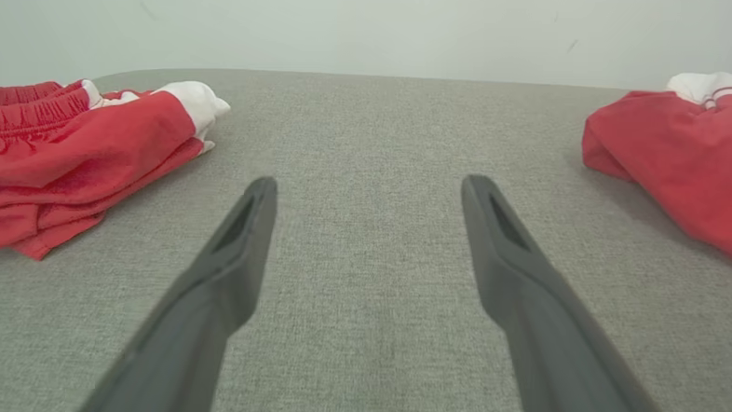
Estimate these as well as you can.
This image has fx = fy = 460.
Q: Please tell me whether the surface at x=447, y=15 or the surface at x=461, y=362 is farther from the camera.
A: the surface at x=447, y=15
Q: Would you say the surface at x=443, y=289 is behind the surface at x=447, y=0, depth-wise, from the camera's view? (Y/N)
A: N
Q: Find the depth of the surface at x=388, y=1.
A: 59.4 cm
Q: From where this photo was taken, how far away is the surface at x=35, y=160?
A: 22.5 cm
